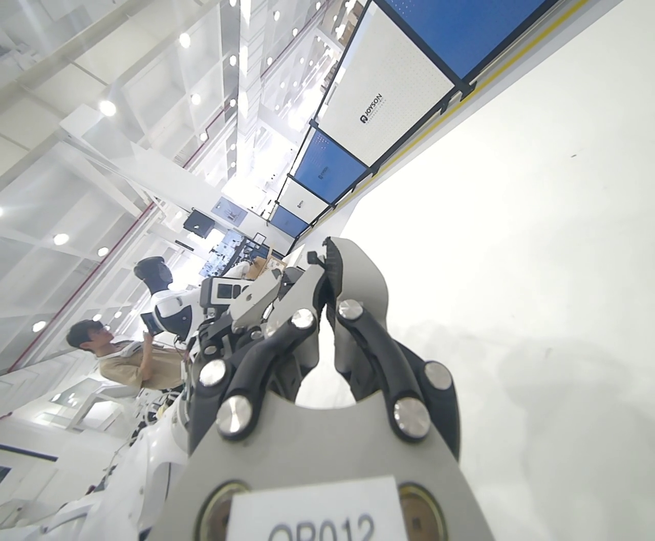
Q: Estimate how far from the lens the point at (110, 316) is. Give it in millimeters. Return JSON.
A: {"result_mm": 5501}
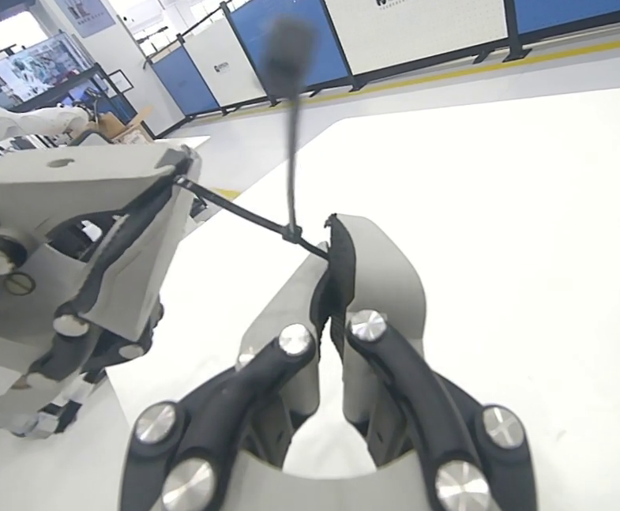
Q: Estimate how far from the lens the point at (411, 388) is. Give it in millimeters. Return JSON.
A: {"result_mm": 70}
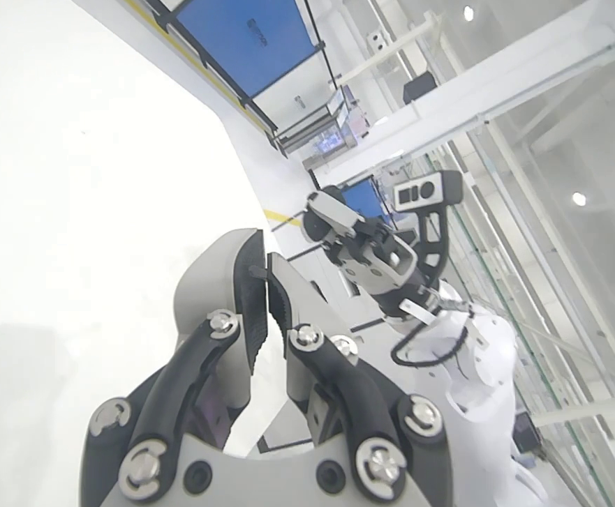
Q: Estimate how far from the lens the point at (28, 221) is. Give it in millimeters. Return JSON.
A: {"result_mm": 204}
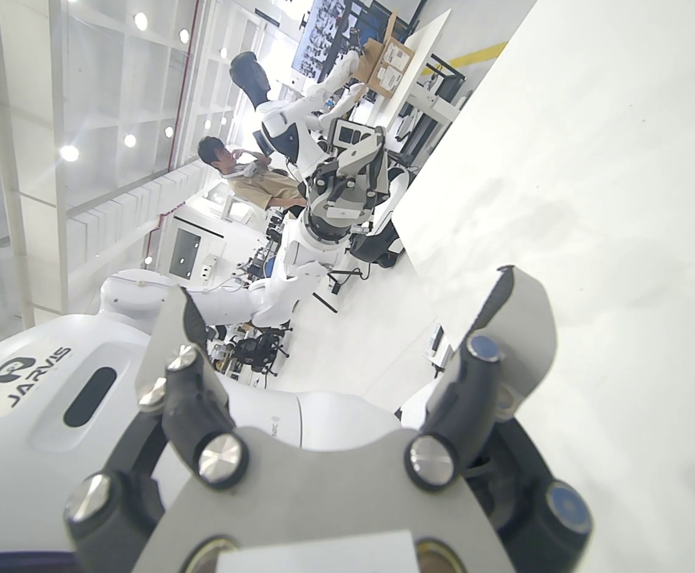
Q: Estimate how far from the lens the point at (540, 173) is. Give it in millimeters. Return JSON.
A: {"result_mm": 321}
